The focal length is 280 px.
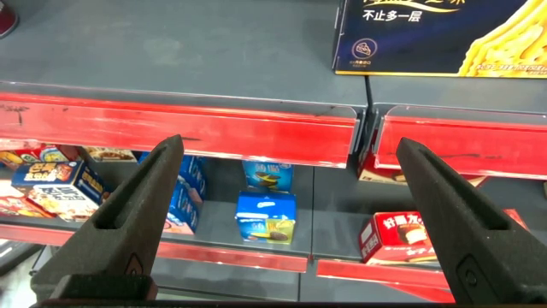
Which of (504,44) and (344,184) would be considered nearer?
(504,44)

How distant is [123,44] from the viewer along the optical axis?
248 mm

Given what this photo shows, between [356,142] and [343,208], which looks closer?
[356,142]

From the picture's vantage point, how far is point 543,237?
0.54 meters

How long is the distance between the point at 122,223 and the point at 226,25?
0.23 meters

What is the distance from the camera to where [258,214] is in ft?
1.48

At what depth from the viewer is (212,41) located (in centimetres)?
24.6

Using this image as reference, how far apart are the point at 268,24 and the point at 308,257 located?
1.449ft

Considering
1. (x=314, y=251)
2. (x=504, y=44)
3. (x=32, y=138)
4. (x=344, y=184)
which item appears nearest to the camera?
(x=504, y=44)

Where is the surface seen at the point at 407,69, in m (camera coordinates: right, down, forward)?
(0.099, -0.061, 0.203)

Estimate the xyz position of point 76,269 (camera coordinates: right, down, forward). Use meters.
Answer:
(-0.045, 0.027, 0.064)

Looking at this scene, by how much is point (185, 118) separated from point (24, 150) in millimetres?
572

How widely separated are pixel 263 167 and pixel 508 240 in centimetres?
47.2

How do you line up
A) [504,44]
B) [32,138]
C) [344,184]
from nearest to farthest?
[504,44], [32,138], [344,184]

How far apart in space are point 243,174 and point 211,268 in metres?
0.27

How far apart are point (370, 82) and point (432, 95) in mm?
44

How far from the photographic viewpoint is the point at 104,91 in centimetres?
21.3

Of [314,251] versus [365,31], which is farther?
[314,251]

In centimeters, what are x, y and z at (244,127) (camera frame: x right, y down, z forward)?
(-2.0, -1.9, 20.5)

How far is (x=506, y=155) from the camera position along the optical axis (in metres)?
0.19

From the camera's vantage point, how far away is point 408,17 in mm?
174

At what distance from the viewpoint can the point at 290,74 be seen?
0.22 meters

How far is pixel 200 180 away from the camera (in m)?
0.58
